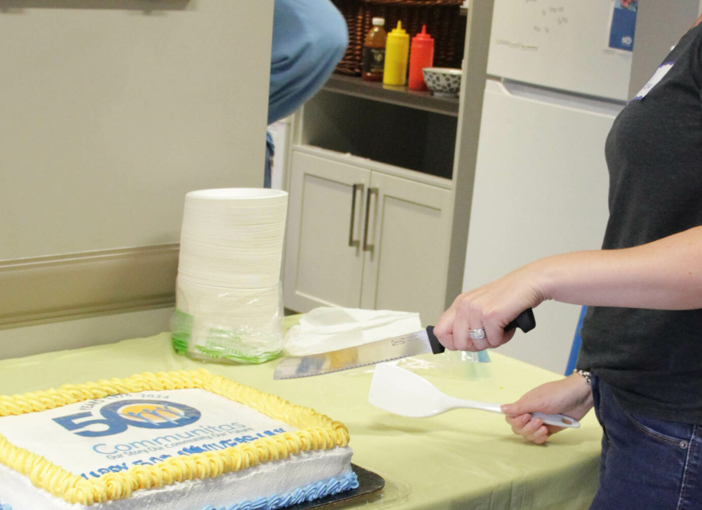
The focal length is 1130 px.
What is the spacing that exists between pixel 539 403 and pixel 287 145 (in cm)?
341

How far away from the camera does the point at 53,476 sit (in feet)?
3.87

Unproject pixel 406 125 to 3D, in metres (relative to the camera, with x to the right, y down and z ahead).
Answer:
(0.25, -0.58, 5.03)

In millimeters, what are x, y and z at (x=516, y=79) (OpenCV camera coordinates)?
(563, -595, 3793)

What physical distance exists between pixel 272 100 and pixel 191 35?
1.44 ft

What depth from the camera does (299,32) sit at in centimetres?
228

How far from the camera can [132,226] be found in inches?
77.5

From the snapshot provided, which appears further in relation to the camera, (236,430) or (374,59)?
(374,59)

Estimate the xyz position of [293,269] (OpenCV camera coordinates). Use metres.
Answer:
(-0.25, 0.06, 4.95)

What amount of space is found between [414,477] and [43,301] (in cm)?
74

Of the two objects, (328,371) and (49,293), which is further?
(49,293)

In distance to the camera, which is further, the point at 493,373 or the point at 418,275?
the point at 418,275

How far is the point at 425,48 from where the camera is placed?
14.9 feet

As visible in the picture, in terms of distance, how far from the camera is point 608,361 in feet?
4.22

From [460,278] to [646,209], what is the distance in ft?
9.91

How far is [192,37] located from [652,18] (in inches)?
72.6

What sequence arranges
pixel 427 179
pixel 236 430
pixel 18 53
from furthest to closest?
1. pixel 427 179
2. pixel 18 53
3. pixel 236 430

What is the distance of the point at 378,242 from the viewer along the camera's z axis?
454cm

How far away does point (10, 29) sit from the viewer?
1746 millimetres

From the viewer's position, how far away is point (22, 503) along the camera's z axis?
3.98ft

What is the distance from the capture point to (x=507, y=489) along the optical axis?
1.50m

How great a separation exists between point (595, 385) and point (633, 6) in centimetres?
227

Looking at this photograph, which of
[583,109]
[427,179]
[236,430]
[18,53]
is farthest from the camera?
[427,179]
